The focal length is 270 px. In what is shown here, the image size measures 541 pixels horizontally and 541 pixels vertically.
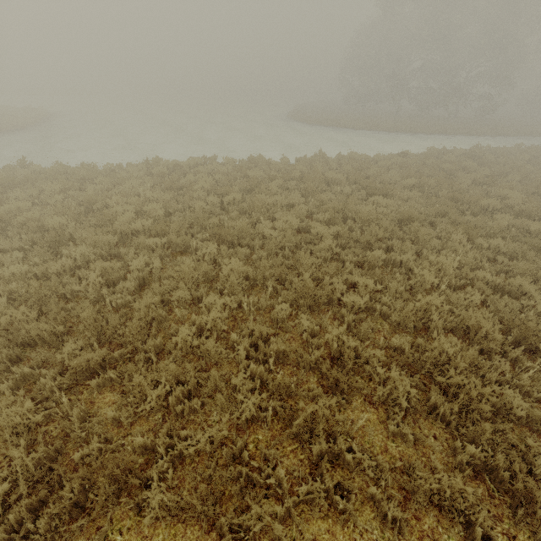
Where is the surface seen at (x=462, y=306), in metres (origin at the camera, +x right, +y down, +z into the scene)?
(3.87, 0.72, 5.44)

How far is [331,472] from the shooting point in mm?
3336

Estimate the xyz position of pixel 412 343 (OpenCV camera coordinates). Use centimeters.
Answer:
(266, 136, 504)

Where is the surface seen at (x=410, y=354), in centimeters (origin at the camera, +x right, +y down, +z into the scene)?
(229, 138, 443)

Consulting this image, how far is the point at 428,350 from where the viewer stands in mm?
4582

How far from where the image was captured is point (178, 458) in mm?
3338

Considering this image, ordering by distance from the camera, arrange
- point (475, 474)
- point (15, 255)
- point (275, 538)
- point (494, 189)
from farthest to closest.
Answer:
point (494, 189)
point (15, 255)
point (475, 474)
point (275, 538)

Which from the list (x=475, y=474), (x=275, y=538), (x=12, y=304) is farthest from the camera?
(x=12, y=304)

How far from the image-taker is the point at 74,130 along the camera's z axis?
23.2 m

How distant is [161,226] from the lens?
7.27 metres

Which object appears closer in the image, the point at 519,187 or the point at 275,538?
the point at 275,538

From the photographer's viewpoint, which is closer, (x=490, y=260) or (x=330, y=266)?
(x=330, y=266)

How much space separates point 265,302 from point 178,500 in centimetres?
339

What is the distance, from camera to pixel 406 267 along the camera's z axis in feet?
22.7

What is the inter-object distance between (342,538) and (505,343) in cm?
425

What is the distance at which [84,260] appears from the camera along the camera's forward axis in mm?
6520

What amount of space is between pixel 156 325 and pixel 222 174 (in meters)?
9.45

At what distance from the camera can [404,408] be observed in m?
3.79

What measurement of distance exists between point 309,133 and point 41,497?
2873 centimetres

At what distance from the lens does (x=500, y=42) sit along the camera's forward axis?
88.8ft

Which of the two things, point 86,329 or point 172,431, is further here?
point 86,329
